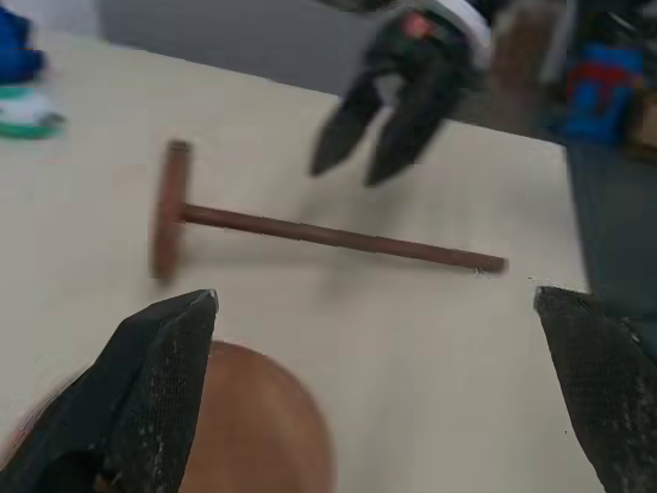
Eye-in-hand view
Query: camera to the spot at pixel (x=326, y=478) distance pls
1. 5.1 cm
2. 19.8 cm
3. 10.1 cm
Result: 2. 19.8 cm
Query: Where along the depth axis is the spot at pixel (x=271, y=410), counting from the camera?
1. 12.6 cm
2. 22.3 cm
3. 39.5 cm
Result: 2. 22.3 cm
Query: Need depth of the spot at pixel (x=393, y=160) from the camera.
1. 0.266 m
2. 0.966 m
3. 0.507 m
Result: 1. 0.266 m
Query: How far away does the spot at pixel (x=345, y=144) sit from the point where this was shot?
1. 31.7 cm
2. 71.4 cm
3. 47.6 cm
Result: 1. 31.7 cm
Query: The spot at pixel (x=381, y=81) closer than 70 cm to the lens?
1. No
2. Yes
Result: 2. Yes
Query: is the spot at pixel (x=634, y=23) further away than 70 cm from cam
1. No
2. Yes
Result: 1. No
